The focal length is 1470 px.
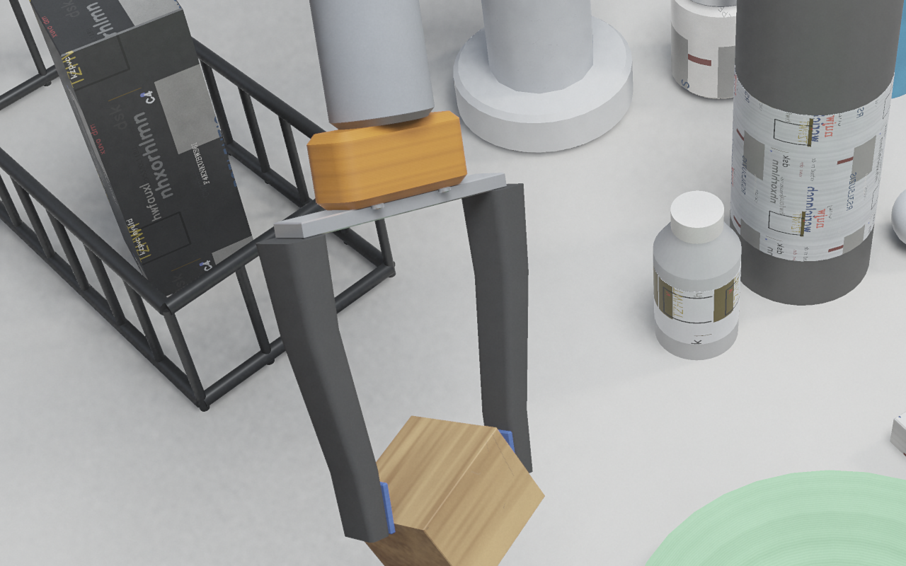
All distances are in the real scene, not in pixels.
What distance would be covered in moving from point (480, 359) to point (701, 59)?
48.8 centimetres

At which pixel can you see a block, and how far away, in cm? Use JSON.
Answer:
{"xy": [453, 495], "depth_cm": 55.0}

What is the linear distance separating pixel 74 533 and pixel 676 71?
52.3cm

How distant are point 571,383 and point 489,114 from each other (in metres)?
0.225

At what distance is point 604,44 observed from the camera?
3.455ft

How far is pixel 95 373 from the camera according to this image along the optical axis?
0.940m

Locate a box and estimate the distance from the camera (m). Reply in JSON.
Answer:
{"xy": [148, 131], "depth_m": 0.889}

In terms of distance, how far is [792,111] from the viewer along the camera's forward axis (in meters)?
0.801

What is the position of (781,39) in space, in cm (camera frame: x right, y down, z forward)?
(17.2, -12.8, 77.1)

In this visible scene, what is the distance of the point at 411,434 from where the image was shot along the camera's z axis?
1.940 feet

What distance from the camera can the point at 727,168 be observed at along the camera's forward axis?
1.002 meters

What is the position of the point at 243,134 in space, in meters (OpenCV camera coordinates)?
(-0.155, -0.110, 1.086)

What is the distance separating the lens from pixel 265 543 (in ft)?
2.744

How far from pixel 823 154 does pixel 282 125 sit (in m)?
0.350

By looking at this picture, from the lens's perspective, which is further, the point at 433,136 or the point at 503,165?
the point at 503,165

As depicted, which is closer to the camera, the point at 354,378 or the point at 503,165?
the point at 354,378

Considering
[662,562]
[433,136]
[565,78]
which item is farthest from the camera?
[565,78]

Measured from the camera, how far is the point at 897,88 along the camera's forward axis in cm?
102.3

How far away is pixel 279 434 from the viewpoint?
889 millimetres
